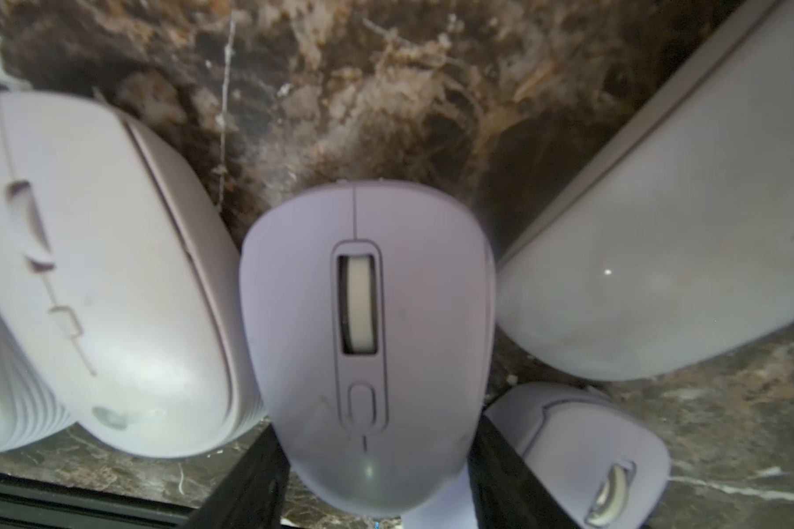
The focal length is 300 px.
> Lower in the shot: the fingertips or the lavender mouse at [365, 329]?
the fingertips
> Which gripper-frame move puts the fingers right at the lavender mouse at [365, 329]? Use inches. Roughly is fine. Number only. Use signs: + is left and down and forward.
[+0, -2, +0]
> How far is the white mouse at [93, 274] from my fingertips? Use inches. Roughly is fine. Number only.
3
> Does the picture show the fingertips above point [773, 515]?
yes
